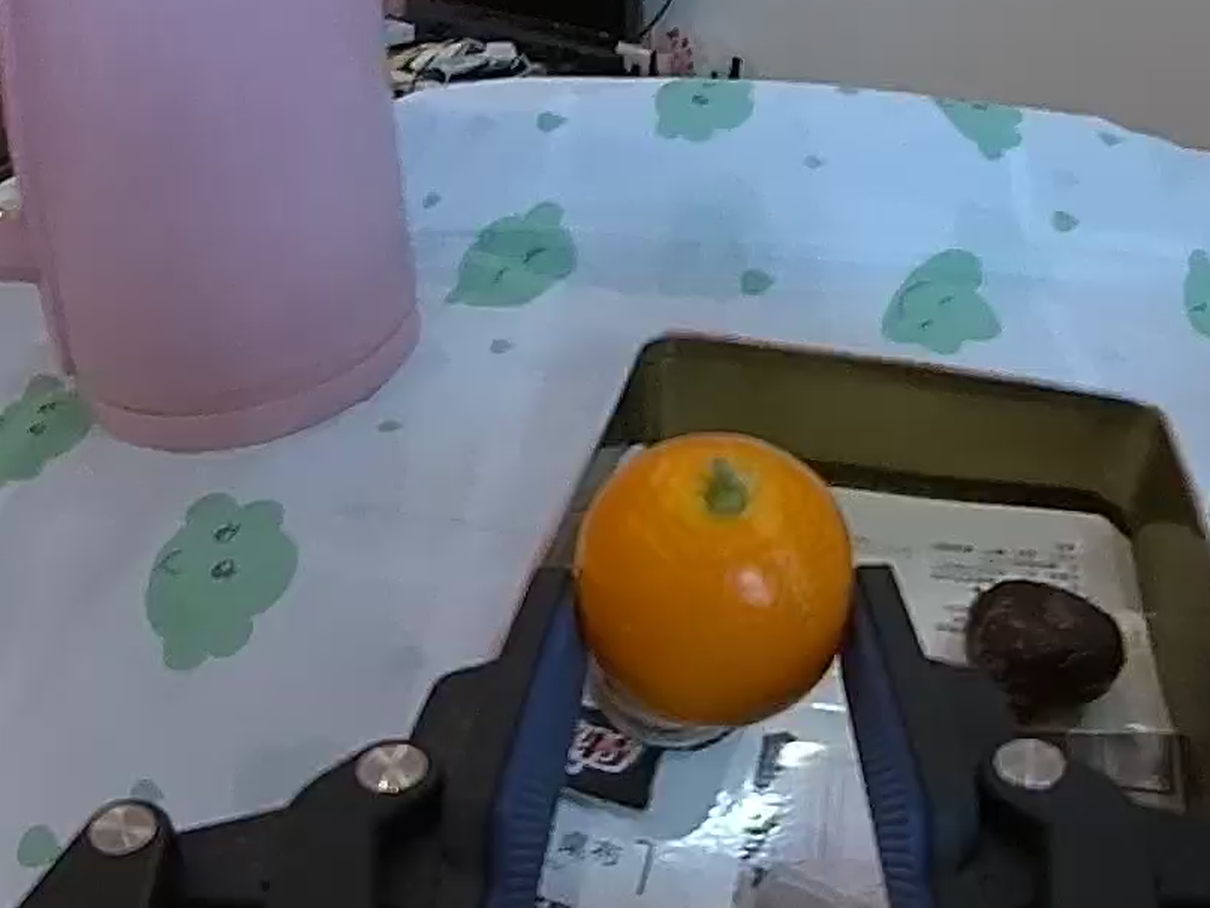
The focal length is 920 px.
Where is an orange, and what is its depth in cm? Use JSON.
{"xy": [713, 574], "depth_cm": 9.9}
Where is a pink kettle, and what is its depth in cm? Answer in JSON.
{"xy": [186, 57], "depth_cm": 21.2}
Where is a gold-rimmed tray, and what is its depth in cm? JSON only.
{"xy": [1182, 522], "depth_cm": 20.5}
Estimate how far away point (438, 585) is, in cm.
22.3
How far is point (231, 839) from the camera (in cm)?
6.9
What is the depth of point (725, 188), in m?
0.386
